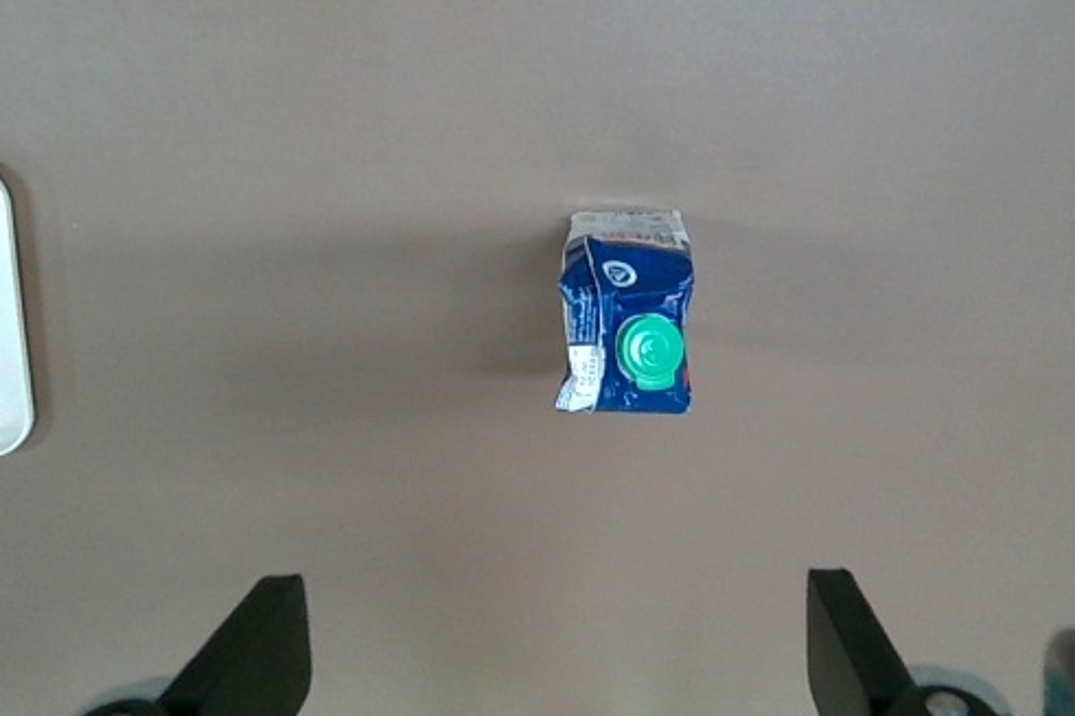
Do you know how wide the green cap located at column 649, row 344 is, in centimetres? That'd be about 3.2 cm.
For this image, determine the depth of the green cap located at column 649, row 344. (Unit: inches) Looks like 15.8 in.
